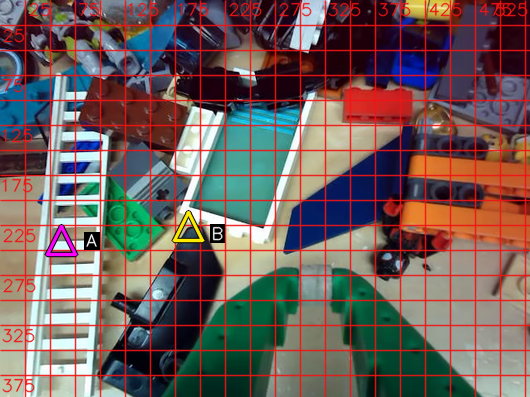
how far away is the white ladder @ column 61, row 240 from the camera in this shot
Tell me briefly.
Close to 0.096 m.
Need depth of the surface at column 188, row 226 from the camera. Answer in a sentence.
It's roughly 0.094 m from the lens.
